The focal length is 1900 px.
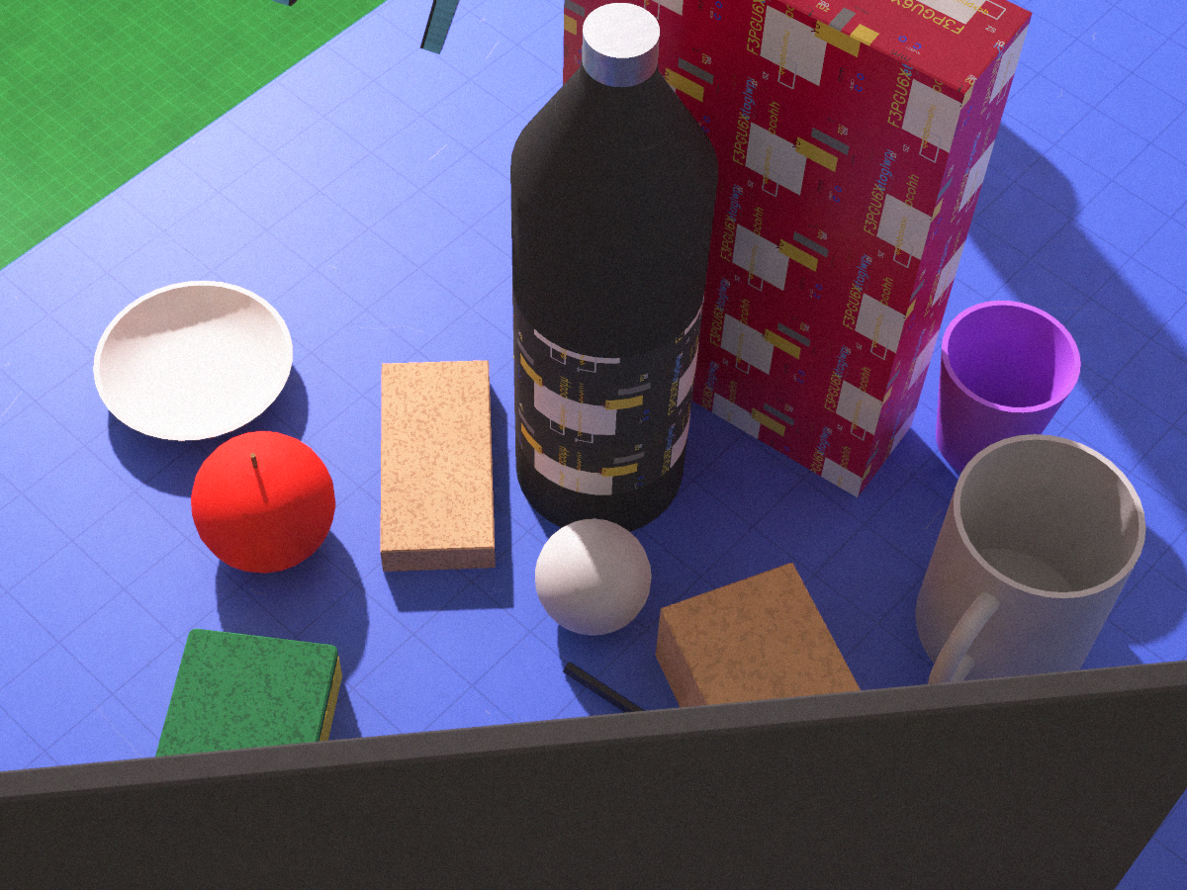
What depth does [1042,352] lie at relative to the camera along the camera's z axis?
3.203ft

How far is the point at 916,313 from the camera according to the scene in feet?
2.876

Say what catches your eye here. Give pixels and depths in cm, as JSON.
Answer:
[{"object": "box", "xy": [436, 467], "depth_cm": 97.0}, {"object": "ball", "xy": [593, 577], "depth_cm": 90.0}]

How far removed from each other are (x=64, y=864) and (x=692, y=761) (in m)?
0.159

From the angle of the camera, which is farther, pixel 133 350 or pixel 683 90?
pixel 133 350

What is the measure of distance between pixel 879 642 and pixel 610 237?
0.924ft

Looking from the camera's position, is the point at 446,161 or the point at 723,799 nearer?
the point at 723,799

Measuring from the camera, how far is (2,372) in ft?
3.350

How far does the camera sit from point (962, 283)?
42.15 inches

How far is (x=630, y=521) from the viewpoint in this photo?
0.967 metres

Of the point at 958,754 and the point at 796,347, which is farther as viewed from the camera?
the point at 796,347

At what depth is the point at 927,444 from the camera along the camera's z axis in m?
1.010

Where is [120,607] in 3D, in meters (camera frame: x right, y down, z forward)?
(-0.235, 0.081, 0.944)

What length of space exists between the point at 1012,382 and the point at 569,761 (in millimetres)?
600

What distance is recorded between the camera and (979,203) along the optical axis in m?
1.104

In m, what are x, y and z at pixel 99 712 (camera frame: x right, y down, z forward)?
(-0.237, 0.128, 0.913)

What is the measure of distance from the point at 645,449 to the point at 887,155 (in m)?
0.199

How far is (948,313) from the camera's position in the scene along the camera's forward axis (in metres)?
1.058
